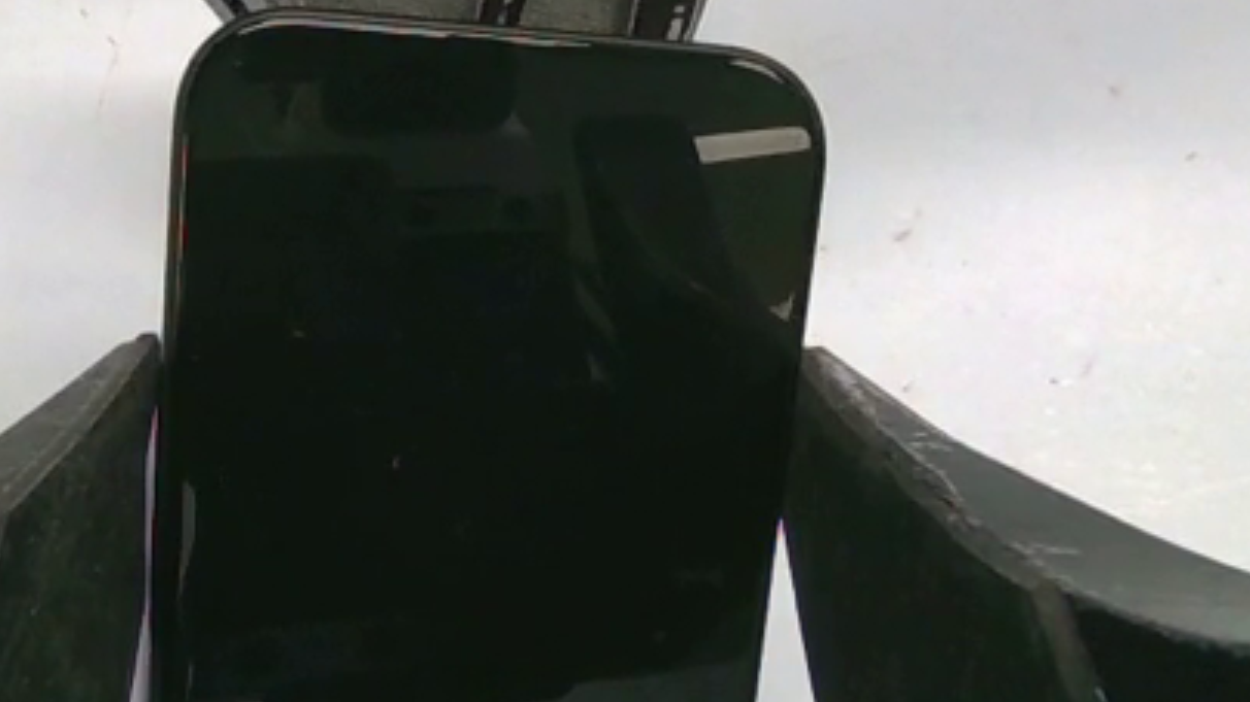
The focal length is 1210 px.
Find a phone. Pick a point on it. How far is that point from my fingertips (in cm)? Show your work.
Where the fingertips would meet: at (481, 373), depth: about 14.9 cm
Phone: at (490, 273), depth: about 13.4 cm
Ahead = object depth - fingertip depth = 13.4 - 14.9 = -1.5 cm
Right of the fingertips: about 0.1 cm
Down from the fingertips: about -1.3 cm
Straight-line distance = sqrt(ahead^2 + right^2 + down^2) = sqrt((-1.5)^2 + 0.1^2 + (-1.3)^2) = 2.0 cm
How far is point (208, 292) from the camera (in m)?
0.13
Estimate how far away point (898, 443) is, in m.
0.11
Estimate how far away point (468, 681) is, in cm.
13.7
